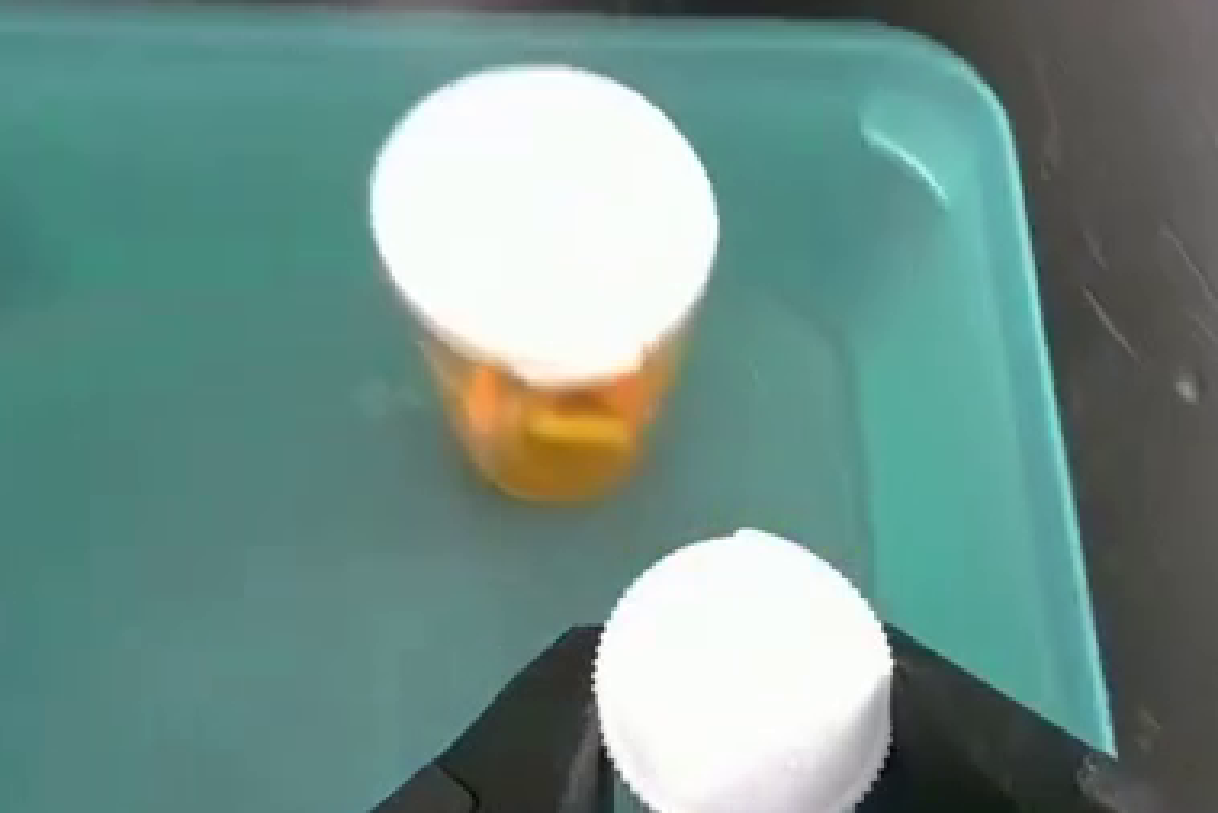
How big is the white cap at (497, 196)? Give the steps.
True size: about 5.0 cm
Opposite edges: (386, 141), (699, 297)
Size in the image = sqrt((699 - 386)^2 + (297 - 141)^2) = 350 px
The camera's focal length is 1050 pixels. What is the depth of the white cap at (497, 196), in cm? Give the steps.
Distance from the camera = focal length * true size / size in the image = 1050 * 5.0 / 350 = 15.0 cm
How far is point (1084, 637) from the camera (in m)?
0.13
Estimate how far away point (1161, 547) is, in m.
0.21
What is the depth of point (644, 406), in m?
0.17
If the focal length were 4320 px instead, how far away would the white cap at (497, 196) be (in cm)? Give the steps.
Distance from the camera = focal length * true size / size in the image = 4320 * 5.0 / 350 = 61.7 cm
